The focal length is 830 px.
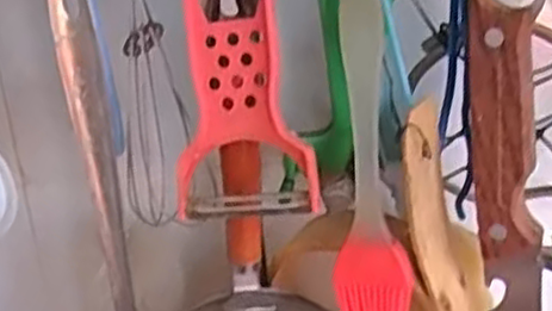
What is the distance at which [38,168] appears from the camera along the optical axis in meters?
0.42

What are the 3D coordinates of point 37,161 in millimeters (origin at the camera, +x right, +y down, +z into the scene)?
(-121, 3, 416)

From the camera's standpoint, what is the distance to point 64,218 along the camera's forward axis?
42.6cm

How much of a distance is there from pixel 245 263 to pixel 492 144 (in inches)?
4.37

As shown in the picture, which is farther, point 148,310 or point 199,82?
point 148,310

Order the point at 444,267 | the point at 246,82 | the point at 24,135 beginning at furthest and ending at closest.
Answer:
the point at 24,135 > the point at 444,267 > the point at 246,82

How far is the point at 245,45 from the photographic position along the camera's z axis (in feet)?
1.01

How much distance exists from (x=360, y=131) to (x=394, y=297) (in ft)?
0.23

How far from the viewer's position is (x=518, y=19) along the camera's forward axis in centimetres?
31.2

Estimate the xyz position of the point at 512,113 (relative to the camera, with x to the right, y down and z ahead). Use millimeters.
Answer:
(91, -16, 323)

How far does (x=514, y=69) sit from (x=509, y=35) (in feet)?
0.04

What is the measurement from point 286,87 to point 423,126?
0.10 m

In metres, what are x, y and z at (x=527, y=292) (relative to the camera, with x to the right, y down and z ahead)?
(0.104, 0.057, 0.349)

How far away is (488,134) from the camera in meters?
0.33

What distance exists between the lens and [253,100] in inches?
12.32

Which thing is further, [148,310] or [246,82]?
[148,310]

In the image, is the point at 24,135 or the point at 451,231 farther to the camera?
the point at 24,135

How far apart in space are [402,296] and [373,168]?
5.3 centimetres

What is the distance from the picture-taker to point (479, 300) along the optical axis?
36.9 centimetres

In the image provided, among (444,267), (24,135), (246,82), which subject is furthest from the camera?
(24,135)

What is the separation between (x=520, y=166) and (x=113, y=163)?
16.3 cm

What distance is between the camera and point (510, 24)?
0.31 metres

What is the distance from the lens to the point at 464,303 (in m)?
0.36
